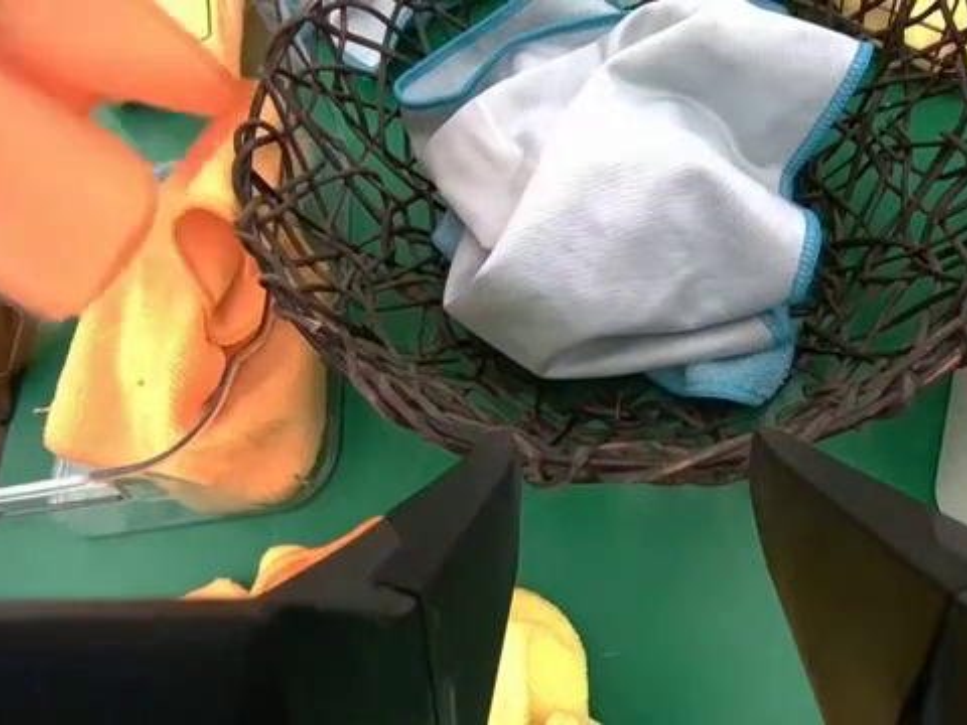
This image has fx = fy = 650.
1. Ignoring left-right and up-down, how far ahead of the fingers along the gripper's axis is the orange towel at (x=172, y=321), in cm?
14.8
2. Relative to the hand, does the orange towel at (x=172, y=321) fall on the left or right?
left
